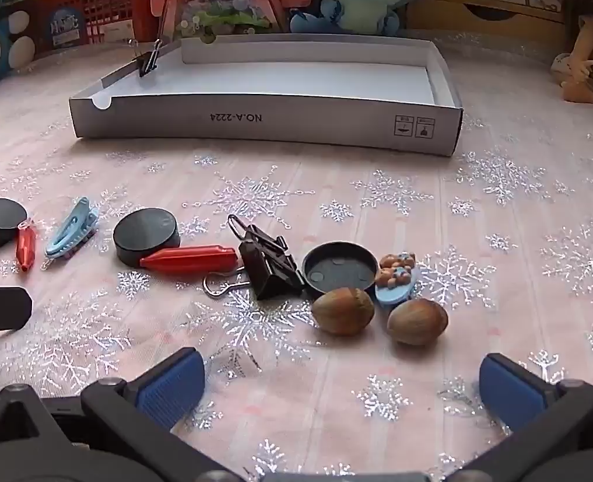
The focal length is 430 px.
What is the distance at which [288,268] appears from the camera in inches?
7.26

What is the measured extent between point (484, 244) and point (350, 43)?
0.332 metres

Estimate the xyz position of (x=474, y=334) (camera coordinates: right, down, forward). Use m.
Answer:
(0.071, 0.038, 0.162)

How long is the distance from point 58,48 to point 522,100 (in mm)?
740

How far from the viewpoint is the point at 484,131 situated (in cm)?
31.6

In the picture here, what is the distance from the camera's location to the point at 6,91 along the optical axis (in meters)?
0.514

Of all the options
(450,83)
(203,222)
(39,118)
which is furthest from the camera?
(39,118)

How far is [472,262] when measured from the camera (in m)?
0.196

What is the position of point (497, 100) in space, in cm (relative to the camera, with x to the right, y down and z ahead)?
(19.3, -14.0, 37.6)

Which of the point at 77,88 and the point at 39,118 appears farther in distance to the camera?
the point at 77,88

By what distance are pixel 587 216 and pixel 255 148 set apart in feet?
0.721

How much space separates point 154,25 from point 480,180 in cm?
57.0

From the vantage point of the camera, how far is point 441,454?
122 millimetres

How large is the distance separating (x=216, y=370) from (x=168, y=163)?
0.555 ft

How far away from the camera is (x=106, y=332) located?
0.545 feet

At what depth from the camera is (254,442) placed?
0.130m

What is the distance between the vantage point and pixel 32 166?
29.8 centimetres

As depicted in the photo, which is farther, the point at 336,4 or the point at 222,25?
the point at 222,25

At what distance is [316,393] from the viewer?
0.145 metres

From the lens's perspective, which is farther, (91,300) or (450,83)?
(450,83)

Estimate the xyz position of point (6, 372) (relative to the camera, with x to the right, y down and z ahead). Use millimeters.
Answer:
(-123, 53, 147)

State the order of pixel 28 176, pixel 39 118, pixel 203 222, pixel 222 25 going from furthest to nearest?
pixel 222 25, pixel 39 118, pixel 28 176, pixel 203 222

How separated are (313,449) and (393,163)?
19.4cm
